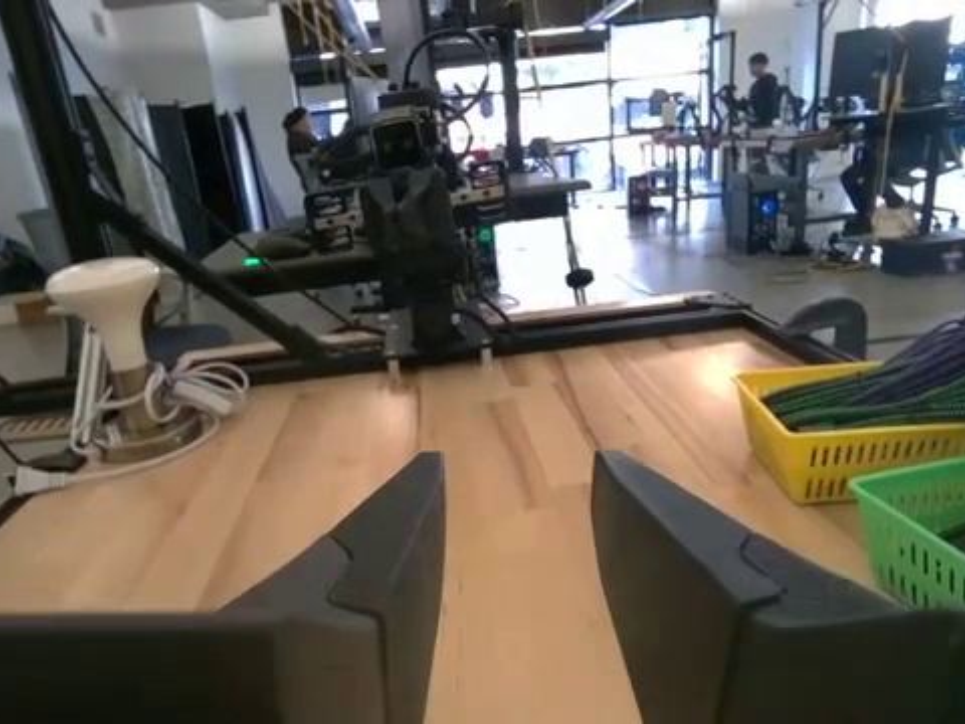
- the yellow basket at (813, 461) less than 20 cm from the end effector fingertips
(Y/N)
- N
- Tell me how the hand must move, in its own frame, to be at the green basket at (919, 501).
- right: 23.3 cm / down: 13.3 cm / forward: 20.1 cm
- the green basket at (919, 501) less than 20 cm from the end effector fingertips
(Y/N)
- N
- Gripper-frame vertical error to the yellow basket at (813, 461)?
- down: 14.2 cm
